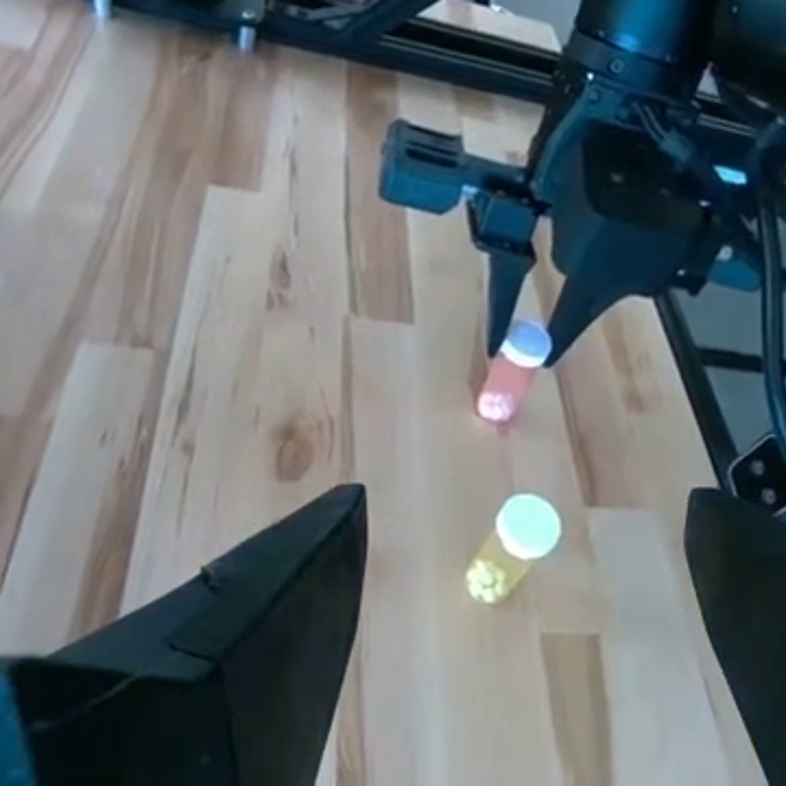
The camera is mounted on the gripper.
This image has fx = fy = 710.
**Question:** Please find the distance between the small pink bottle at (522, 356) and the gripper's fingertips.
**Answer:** 25.8 centimeters

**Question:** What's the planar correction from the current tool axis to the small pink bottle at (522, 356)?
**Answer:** right 1.3 centimeters; down 4.8 centimeters

